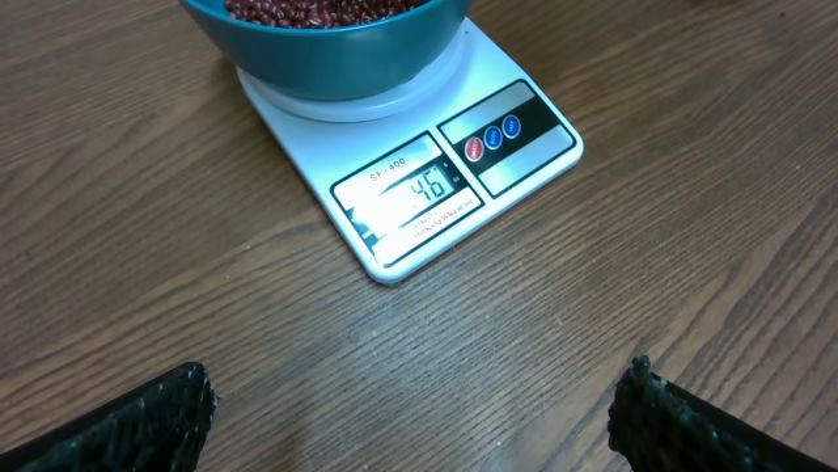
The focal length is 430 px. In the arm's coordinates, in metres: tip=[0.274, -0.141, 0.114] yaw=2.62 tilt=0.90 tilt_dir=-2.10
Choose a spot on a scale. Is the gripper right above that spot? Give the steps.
Scale: pixel (420, 157)
Going straight down, the gripper lands at: (413, 415)
Gap right in the picture ≈ 0.002 m
Gap up in the picture ≈ 0.135 m
Picture right, in the arm's axes = (cos(yaw), sin(yaw)) = (cos(2.62), sin(2.62)) = (-0.867, 0.498)
Picture up, in the arm's axes = (-sin(yaw), cos(yaw)) = (-0.498, -0.867)
Move = gap right * picture right + gap up * picture up = 0.002 * (-0.867, 0.498) + 0.135 * (-0.498, -0.867) = (-0.069, -0.116) m
New position = tip + move = (0.274, -0.141) + (-0.069, -0.116) = (0.205, -0.257) m
Distance to move = sqrt((-0.069)^2 + (-0.116)^2) = 0.135 m
Lined up (within 0.02 m)? 0.135 >= 0.02, so no
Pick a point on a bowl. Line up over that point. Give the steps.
Bowl: pixel (347, 63)
Going straight down, the gripper lands at: (413, 415)
Gap right in the picture ≈ -0.031 m
Gap up in the picture ≈ 0.139 m
Picture right, in the arm's axes = (cos(yaw), sin(yaw)) = (cos(2.62), sin(2.62)) = (-0.867, 0.498)
Picture up, in the arm's axes = (-sin(yaw), cos(yaw)) = (-0.498, -0.867)
Move = gap right * picture right + gap up * picture up = -0.031 * (-0.867, 0.498) + 0.139 * (-0.498, -0.867) = (-0.042, -0.136) m
New position = tip + move = (0.274, -0.141) + (-0.042, -0.136) = (0.232, -0.277) m
Distance to move = sqrt((-0.042)^2 + (-0.136)^2) = 0.142 m
Lined up to begin with (within 0.02 m)? 0.142 >= 0.02, so no
